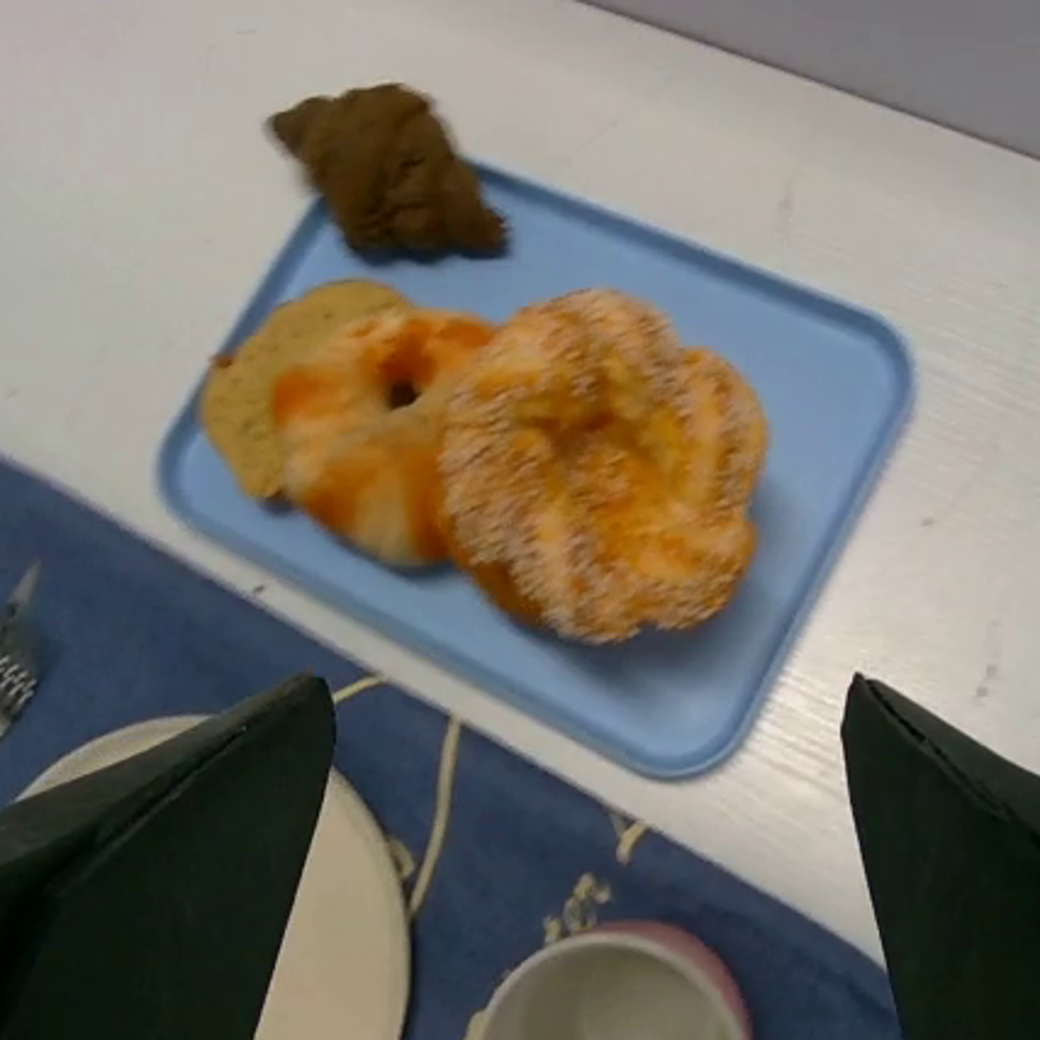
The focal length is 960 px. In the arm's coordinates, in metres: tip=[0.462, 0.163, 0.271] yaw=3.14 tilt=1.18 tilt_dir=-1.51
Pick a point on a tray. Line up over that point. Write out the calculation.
Tray: at (666, 702)
Going straight down, the gripper lands at: (701, 811)
Offset right in the image ≈ -0.014 m
Offset up in the image ≈ 0.044 m
Image right, in the arm's axes = (cos(yaw), sin(yaw)) = (cos(3.14), sin(3.14)) = (-1.000, 0.002)
Image up, in the arm's axes = (-sin(yaw), cos(yaw)) = (-0.002, -1.000)
Move = offset right * image right + offset up * image up = -0.014 * (-1.000, 0.002) + 0.044 * (-0.002, -1.000) = (0.014, -0.044) m
Goal = tip + move = (0.462, 0.163) + (0.014, -0.044) = (0.476, 0.119) m
Distance to move = sqrt(0.014^2 + (-0.044)^2) = 0.046 m
Lined up before the move (within 0.02 m)? 0.046 >= 0.02, so no
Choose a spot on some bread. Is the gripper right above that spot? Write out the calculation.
Bread: at (232, 407)
Going straight down, the gripper lands at: (701, 811)
Offset right in the image ≈ -0.208 m
Offset up in the image ≈ 0.178 m
Image right, in the arm's axes = (cos(yaw), sin(yaw)) = (cos(3.14), sin(3.14)) = (-1.000, 0.002)
Image up, in the arm's axes = (-sin(yaw), cos(yaw)) = (-0.002, -1.000)
Move = offset right * image right + offset up * image up = -0.208 * (-1.000, 0.002) + 0.178 * (-0.002, -1.000) = (0.208, -0.178) m
Goal = tip + move = (0.462, 0.163) + (0.208, -0.178) = (0.670, -0.015) m
Distance to move = sqrt(0.208^2 + (-0.178)^2) = 0.274 m
Lined up (within 0.02 m)? 0.274 >= 0.02, so no
